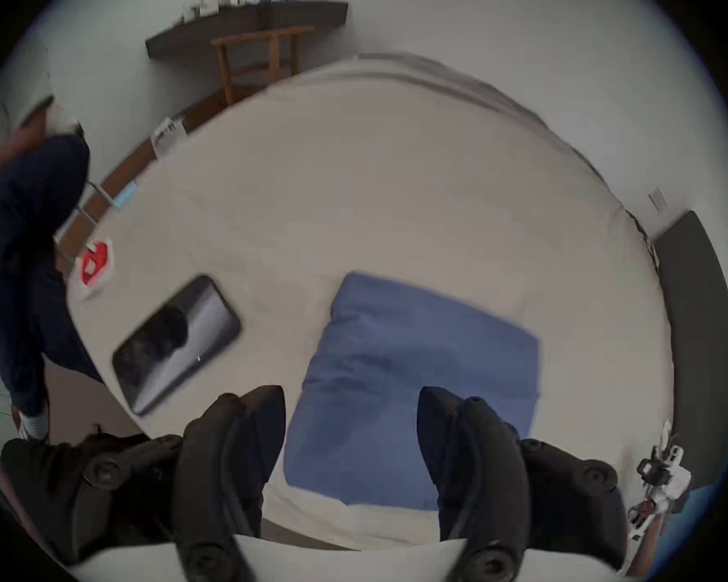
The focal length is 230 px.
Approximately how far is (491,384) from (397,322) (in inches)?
5.39

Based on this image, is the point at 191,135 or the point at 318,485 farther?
the point at 191,135

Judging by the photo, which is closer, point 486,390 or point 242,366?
point 242,366

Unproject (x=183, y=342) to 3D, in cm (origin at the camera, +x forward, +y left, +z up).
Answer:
(19.2, 18.9, -5.5)

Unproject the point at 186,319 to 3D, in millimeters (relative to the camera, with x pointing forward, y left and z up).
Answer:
(202, 190, -31)

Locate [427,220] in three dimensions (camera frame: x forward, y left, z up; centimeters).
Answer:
(30.4, -8.9, 9.6)

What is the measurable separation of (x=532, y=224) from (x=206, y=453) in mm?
512

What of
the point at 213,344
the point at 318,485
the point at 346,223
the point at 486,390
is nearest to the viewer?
the point at 318,485

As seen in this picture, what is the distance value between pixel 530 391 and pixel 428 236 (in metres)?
0.248

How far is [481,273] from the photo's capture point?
0.942ft

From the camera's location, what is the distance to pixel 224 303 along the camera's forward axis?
21.6cm

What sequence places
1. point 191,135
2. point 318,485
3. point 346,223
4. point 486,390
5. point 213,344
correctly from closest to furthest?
point 318,485 < point 213,344 < point 486,390 < point 346,223 < point 191,135

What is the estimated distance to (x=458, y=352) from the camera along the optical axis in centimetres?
23.9

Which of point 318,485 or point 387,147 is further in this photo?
point 387,147

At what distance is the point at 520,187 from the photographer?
399 mm

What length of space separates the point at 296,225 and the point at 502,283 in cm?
28.3

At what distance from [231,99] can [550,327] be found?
1.548 m

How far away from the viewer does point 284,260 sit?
0.246 meters

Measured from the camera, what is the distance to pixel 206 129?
33.5 centimetres

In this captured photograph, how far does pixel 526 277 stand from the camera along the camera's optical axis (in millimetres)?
303

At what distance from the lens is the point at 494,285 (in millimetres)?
284

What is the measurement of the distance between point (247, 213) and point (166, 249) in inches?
4.86

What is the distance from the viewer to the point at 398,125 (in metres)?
0.396
